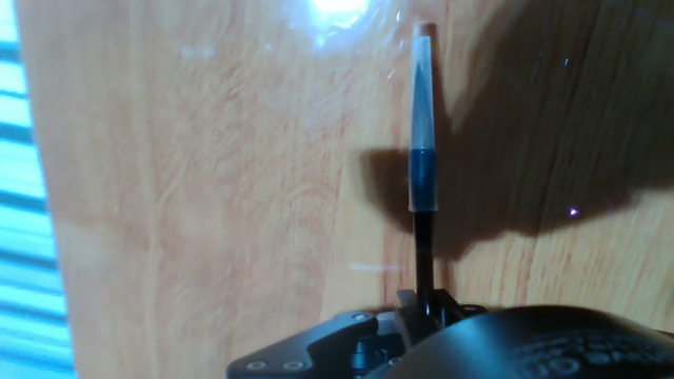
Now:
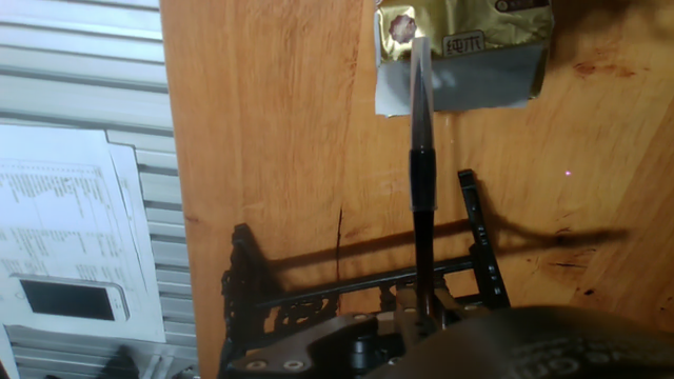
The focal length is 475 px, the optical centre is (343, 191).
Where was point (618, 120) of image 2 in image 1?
out of view
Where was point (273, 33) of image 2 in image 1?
[202, 340]
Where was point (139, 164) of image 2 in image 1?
out of view
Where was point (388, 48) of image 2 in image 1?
out of view
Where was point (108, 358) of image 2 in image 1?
out of view
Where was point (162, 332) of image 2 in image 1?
out of view
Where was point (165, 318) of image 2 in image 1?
out of view
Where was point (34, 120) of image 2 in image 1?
out of view
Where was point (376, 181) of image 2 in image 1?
out of view
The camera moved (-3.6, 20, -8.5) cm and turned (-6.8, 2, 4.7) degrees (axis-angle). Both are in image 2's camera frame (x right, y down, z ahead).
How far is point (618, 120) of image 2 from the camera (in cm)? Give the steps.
Same point in image 1: out of view, so can't triangulate
Depth ≈ 42.8 cm
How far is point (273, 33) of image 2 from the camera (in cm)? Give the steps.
Same point in image 1: (202, 340)
Lens distortion: small
Without the rotation = (202, 340) rotated by (6.8, -2, -4.7) degrees = (199, 293)
Parallax in y = 293 - 33 = 260 px
Pixels from centre = 293 - 191 = 102 px
Depth = (focal length · move down - pixels from centre · move ahead) / parallax = (475 · 20 - 102 · (-8.5)) / 260 = (9500 - (-867)) / 260 = 10367 / 260 = 39.9 cm
